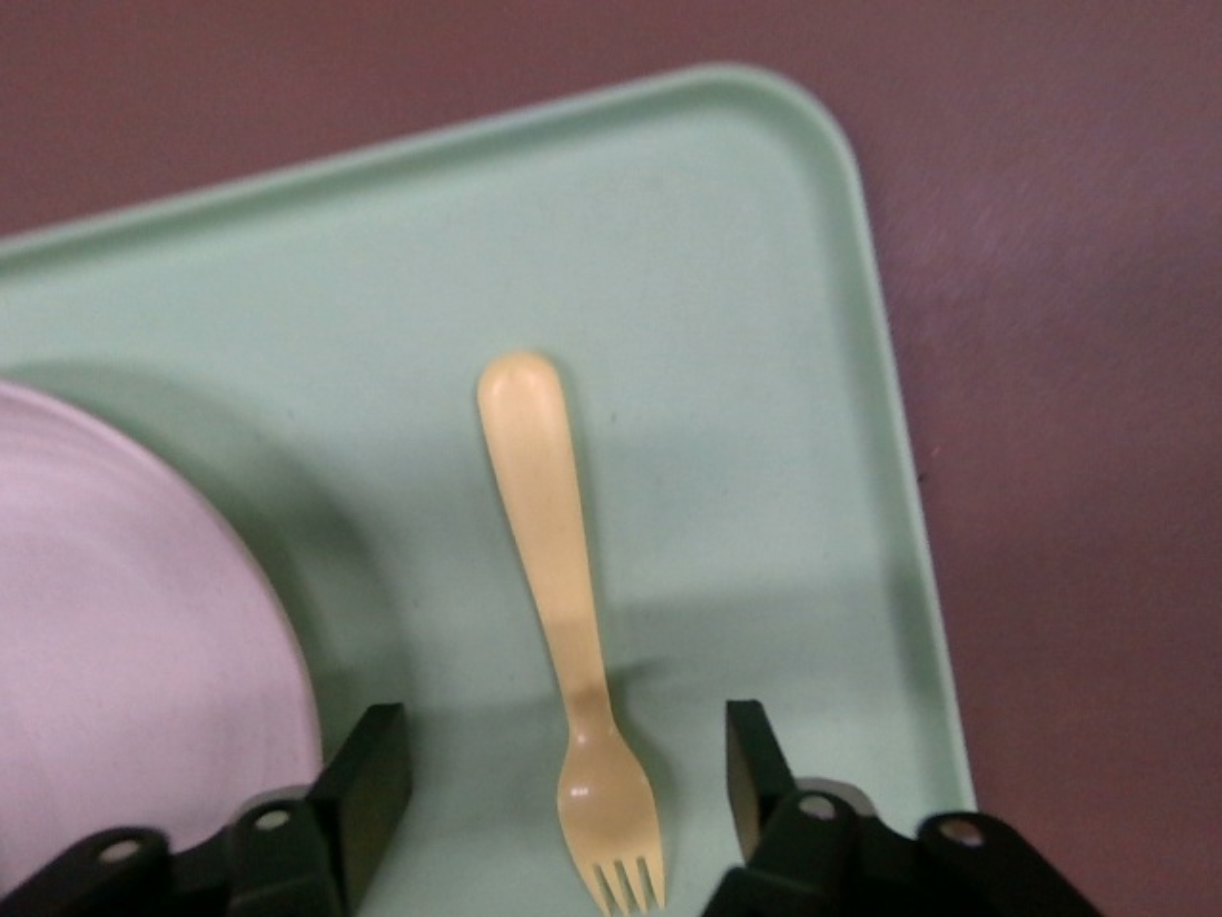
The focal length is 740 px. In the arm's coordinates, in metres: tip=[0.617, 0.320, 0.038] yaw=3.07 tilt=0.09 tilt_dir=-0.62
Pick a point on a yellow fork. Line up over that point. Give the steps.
Yellow fork: pixel (568, 619)
Going straight down, the gripper lands at: (582, 680)
Gap right in the image ≈ -0.003 m
Gap up in the image ≈ 0.016 m
Image right, in the arm's axes = (cos(yaw), sin(yaw)) = (cos(3.07), sin(3.07)) = (-0.997, 0.072)
Image up, in the arm's axes = (-sin(yaw), cos(yaw)) = (-0.072, -0.997)
Move = gap right * image right + gap up * image up = -0.003 * (-0.997, 0.072) + 0.016 * (-0.072, -0.997) = (0.002, -0.016) m
New position = tip + move = (0.617, 0.320) + (0.002, -0.016) = (0.619, 0.304) m
Length of the move = sqrt(0.002^2 + (-0.016)^2) = 0.016 m
Lined up already (within 0.02 m)? 0.016 < 0.02, so yes
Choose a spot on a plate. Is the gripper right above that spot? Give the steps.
Plate: pixel (115, 652)
Going straight down, the gripper lands at: (582, 680)
Gap right in the image ≈ -0.129 m
Gap up in the image ≈ 0.007 m
Image right, in the arm's axes = (cos(yaw), sin(yaw)) = (cos(3.07), sin(3.07)) = (-0.997, 0.072)
Image up, in the arm's axes = (-sin(yaw), cos(yaw)) = (-0.072, -0.997)
Move = gap right * image right + gap up * image up = -0.129 * (-0.997, 0.072) + 0.007 * (-0.072, -0.997) = (0.128, -0.016) m
New position = tip + move = (0.617, 0.320) + (0.128, -0.016) = (0.745, 0.304) m
Length of the move = sqrt(0.128^2 + (-0.016)^2) = 0.129 m
Lined up (within 0.02 m)? 0.129 >= 0.02, so no
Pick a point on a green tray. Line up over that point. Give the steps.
Green tray: pixel (745, 344)
Going straight down, the gripper lands at: (582, 680)
Gap right in the image ≈ 0.044 m
Gap up in the image ≈ 0.087 m
Image right, in the arm's axes = (cos(yaw), sin(yaw)) = (cos(3.07), sin(3.07)) = (-0.997, 0.072)
Image up, in the arm's axes = (-sin(yaw), cos(yaw)) = (-0.072, -0.997)
Move = gap right * image right + gap up * image up = 0.044 * (-0.997, 0.072) + 0.087 * (-0.072, -0.997) = (-0.050, -0.084) m
New position = tip + move = (0.617, 0.320) + (-0.050, -0.084) = (0.567, 0.236) m
Length of the move = sqrt((-0.050)^2 + (-0.084)^2) = 0.098 m
Lined up already (within 0.02 m)? 0.098 >= 0.02, so no
